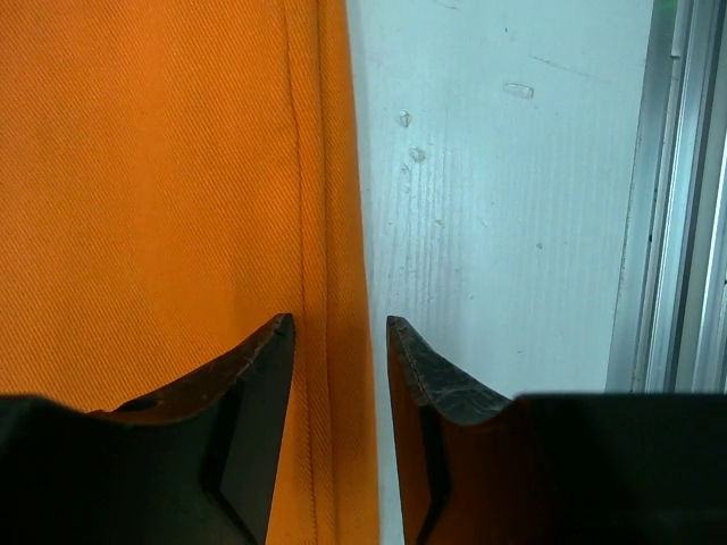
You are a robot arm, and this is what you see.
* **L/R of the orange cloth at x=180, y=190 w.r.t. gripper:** left
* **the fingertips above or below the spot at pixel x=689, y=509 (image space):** above
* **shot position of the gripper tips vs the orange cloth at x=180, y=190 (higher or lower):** lower
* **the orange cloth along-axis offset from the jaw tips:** 4.3 centimetres
